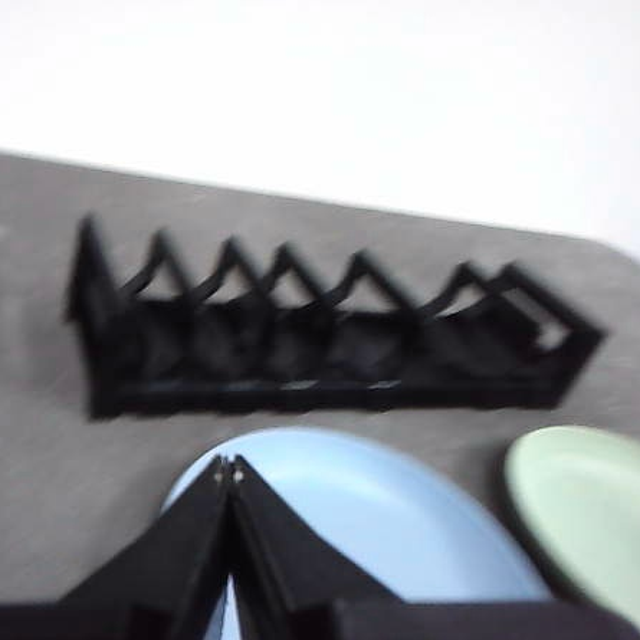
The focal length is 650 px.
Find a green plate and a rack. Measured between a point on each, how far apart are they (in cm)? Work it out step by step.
Green plate: at (599, 519), depth ≈ 43.7 cm
Rack: at (325, 344), depth ≈ 43.8 cm
Difference across the image ≈ 21.6 cm
Depth difference = 43.8 - 43.7 = 0.1 cm
Total distance = √(difference across the image² + depth difference²) = √(21.6² + 0.1²) = 21.6 cm
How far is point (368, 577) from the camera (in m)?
0.085
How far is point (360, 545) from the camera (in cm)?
36.1
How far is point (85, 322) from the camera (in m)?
0.435
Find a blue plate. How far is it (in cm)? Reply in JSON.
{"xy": [376, 519], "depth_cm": 38.0}
